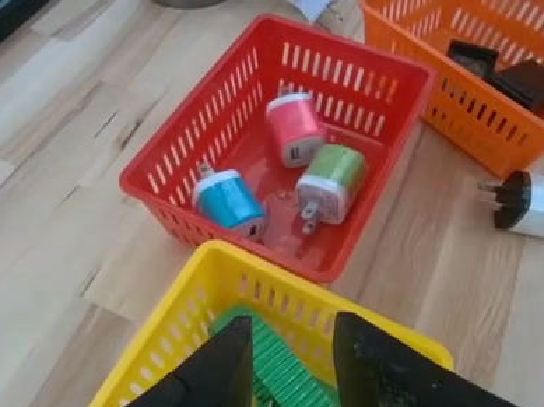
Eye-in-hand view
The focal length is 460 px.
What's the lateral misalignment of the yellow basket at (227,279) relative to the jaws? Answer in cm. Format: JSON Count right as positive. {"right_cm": -2.4}
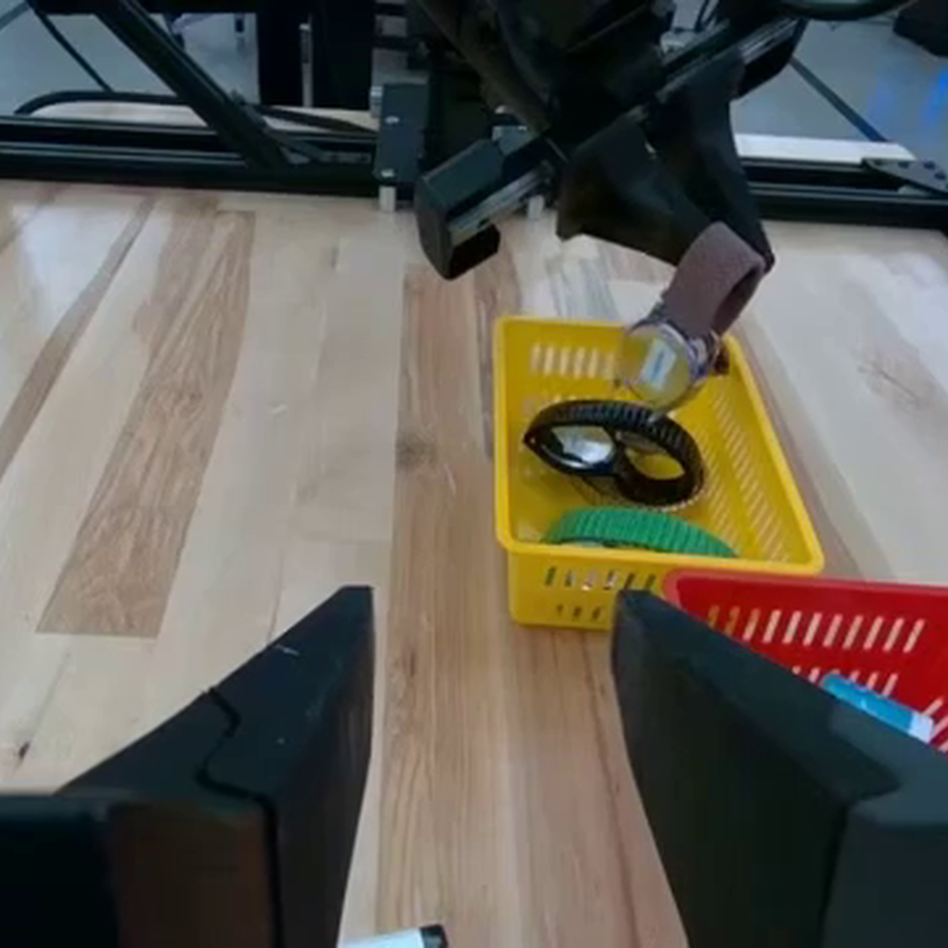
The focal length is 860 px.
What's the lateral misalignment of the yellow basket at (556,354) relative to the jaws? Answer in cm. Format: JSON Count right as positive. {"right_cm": 5.6}
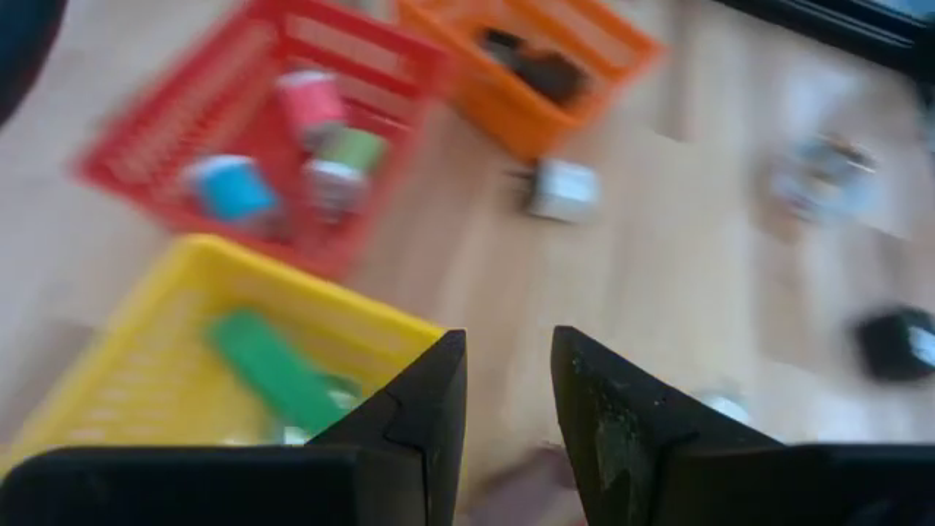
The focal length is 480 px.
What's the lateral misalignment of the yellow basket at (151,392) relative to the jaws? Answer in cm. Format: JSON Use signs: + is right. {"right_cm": -13.5}
